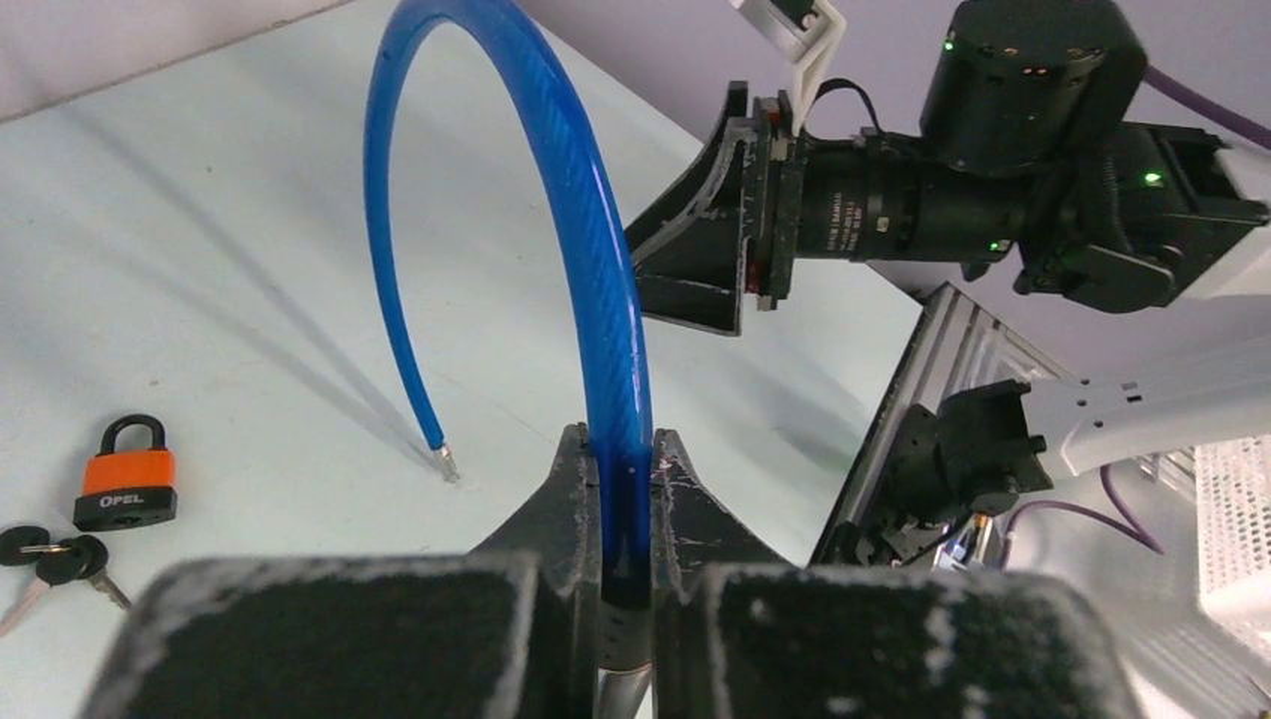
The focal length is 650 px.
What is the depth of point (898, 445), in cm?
60.9
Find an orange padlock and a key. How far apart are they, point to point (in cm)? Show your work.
Orange padlock: pixel (125, 501), depth ~ 36.9 cm
Key: pixel (99, 554), depth ~ 36.6 cm
Offset in the image plane ~ 3.3 cm
Depth offset = 36.9 - 36.6 = 0.3 cm
Distance = sqrt(offset in the image plane**2 + depth offset**2) = sqrt(3.3**2 + 0.3**2) = 3.3 cm
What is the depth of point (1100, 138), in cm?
25.6
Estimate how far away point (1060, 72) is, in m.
0.229
